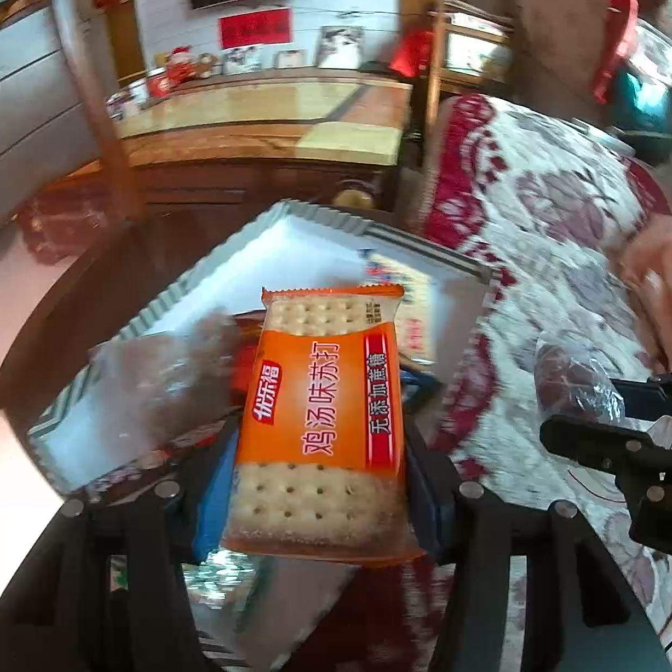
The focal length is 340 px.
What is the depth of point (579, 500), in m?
0.170
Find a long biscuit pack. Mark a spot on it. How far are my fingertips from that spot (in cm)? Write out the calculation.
Where the fingertips would meet: pixel (317, 425), depth ~ 13.1 cm
Long biscuit pack: pixel (321, 451), depth ~ 9.9 cm
Forward = object depth - fingertip depth = 9.9 - 13.1 = -3.2 cm
Right of the fingertips ~ 0.1 cm
Down from the fingertips ~ 0.0 cm
Total distance = sqrt(forward**2 + right**2 + down**2) = sqrt((-3.2)**2 + 0.1**2 + 0.0**2) = 3.2 cm
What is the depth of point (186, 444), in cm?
16.6
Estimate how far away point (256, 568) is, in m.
0.156
